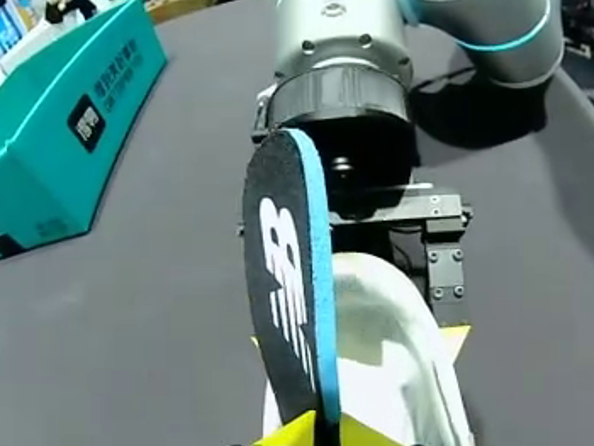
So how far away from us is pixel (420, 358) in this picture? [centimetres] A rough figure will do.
14 centimetres.
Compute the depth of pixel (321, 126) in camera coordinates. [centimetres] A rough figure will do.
14 centimetres.
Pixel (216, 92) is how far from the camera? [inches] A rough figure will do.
18 inches.
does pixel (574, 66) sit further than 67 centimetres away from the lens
Yes.
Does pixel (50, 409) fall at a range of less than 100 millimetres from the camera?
No.
